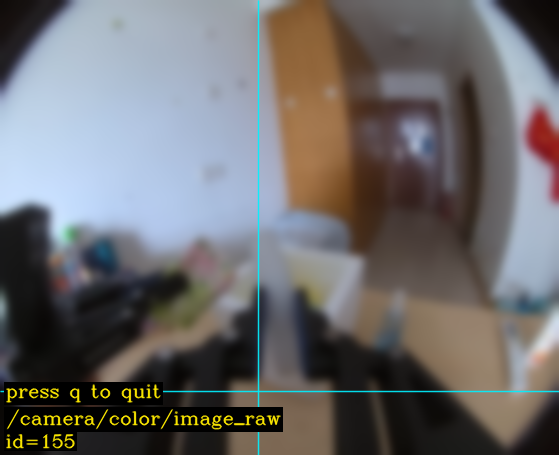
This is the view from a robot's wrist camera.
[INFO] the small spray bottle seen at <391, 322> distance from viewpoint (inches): 11
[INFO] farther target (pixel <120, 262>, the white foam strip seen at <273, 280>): pixel <120, 262>
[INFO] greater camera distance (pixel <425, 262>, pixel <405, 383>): pixel <425, 262>
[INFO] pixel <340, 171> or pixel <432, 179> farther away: pixel <432, 179>
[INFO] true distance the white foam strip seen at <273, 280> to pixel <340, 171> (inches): 61
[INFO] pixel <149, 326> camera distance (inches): 16
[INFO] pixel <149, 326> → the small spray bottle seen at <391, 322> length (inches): 20
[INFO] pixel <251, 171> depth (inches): 57
